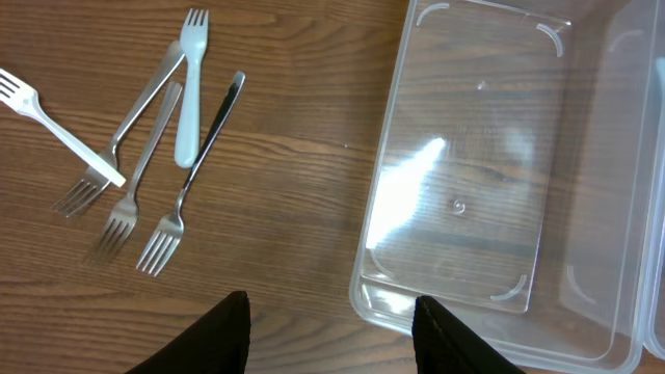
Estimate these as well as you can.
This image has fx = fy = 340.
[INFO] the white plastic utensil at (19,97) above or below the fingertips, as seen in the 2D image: above
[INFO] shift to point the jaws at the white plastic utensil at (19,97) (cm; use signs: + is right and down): (-30, -1)
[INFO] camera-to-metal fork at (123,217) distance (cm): 31
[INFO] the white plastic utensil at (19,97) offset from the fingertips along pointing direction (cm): 25
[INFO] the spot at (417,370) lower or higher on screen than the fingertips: lower
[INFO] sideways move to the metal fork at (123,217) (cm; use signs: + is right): -19
